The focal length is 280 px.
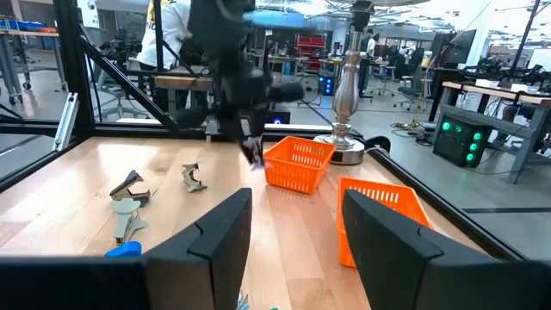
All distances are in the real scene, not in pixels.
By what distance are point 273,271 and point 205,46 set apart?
0.887 feet

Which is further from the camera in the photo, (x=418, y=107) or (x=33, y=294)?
(x=418, y=107)

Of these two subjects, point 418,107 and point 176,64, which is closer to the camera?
point 176,64

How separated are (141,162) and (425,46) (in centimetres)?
447.8

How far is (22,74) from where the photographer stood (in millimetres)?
4211

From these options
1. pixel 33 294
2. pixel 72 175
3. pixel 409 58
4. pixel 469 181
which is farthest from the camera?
pixel 409 58

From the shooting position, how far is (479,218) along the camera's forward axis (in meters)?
2.06

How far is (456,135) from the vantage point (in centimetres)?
300.6

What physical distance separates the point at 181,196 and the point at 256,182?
0.468 feet

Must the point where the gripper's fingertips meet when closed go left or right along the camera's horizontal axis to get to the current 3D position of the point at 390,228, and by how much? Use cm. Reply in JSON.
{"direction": "right", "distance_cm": 1.9}

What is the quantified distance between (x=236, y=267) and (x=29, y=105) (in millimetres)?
4388

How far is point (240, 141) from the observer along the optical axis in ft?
1.33

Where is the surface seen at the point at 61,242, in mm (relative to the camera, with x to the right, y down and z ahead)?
(-263, 109, 343)

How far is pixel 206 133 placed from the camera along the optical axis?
734 mm

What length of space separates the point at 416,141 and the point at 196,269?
13.422 ft

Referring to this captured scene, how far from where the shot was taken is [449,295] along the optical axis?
5.1 cm

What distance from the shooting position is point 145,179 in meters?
0.51

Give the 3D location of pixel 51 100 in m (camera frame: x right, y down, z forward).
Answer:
(-2.865, -0.692, 3.562)

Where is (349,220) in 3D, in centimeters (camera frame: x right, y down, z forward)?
(2.6, 2.3, 9.7)

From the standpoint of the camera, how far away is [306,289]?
0.994ft

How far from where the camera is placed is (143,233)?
0.37m

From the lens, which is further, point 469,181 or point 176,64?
point 469,181

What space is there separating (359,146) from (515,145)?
3.89m

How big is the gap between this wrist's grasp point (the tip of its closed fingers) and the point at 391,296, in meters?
0.05

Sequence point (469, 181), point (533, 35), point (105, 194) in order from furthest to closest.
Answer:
point (533, 35), point (469, 181), point (105, 194)

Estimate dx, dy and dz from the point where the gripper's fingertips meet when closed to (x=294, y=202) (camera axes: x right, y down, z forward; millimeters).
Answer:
(23, 64, 365)

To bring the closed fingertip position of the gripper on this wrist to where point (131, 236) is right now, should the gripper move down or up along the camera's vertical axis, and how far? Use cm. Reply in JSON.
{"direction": "down", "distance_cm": 8.8}
